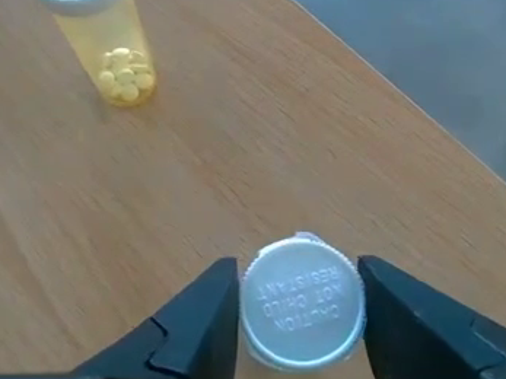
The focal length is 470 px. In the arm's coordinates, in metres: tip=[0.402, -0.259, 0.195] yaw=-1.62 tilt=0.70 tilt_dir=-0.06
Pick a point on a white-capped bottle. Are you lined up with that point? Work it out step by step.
White-capped bottle: pixel (302, 305)
Spot straight below the gripper: (305, 275)
Error right in the picture ~ -0.002 m
Error up in the picture ~ -0.008 m
Picture right, in the arm's axes = (cos(yaw), sin(yaw)) = (cos(-1.62), sin(-1.62)) = (-0.049, -0.999)
Picture up, in the arm's axes = (-sin(yaw), cos(yaw)) = (0.999, -0.049)
Move = error right * picture right + error up * picture up = -0.002 * (-0.049, -0.999) + (-0.008) * (0.999, -0.049) = (-0.008, 0.002) m
New position = tip + move = (0.402, -0.259) + (-0.008, 0.002) = (0.394, -0.257) m
Length of the move = sqrt((-0.008)**2 + 0.002**2) = 0.008 m
Lined up (within 0.02 m)? 0.008 < 0.02, so yes
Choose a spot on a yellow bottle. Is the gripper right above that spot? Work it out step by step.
Yellow bottle: pixel (108, 34)
Spot straight below the gripper: (305, 275)
Error right in the picture ~ -0.057 m
Error up in the picture ~ 0.074 m
Picture right, in the arm's axes = (cos(yaw), sin(yaw)) = (cos(-1.62), sin(-1.62)) = (-0.049, -0.999)
Picture up, in the arm's axes = (-sin(yaw), cos(yaw)) = (0.999, -0.049)
Move = error right * picture right + error up * picture up = -0.057 * (-0.049, -0.999) + 0.074 * (0.999, -0.049) = (0.077, 0.053) m
New position = tip + move = (0.402, -0.259) + (0.077, 0.053) = (0.479, -0.206) m
Length of the move = sqrt(0.077**2 + 0.053**2) = 0.093 m
Lined up (within 0.02 m)? 0.093 >= 0.02, so no
